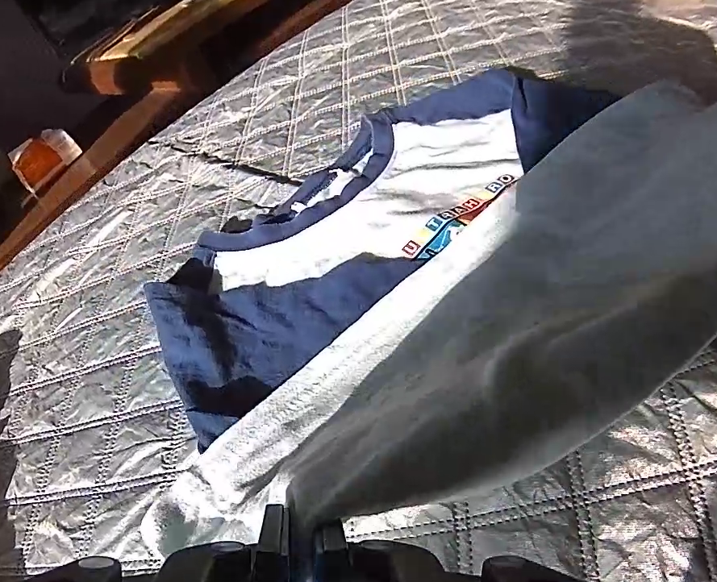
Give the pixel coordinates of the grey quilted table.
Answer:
[109, 281]

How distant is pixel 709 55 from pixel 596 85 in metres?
0.120

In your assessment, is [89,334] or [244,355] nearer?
[244,355]

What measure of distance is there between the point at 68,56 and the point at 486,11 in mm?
867

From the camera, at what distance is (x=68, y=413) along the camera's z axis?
0.358 meters

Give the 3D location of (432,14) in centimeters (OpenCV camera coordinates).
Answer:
(8.9, -31.7, 63.1)

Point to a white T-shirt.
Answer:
[468,209]

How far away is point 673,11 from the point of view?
1.609ft

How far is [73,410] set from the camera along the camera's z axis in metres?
0.358

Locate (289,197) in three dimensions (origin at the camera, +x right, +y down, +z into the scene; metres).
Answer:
(-0.049, -0.069, 0.436)

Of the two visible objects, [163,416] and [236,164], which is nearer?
[163,416]

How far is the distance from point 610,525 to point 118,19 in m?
1.222

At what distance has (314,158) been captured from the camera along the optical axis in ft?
1.546

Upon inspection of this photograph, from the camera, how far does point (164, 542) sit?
23.5 cm

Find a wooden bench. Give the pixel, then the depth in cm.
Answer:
(238, 17), 109.0 cm

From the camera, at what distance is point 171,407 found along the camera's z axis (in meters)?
0.329

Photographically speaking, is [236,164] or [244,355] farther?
[236,164]

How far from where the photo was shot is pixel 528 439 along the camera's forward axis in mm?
156

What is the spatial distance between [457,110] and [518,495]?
28.9cm

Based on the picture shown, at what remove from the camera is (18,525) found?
30.2 centimetres
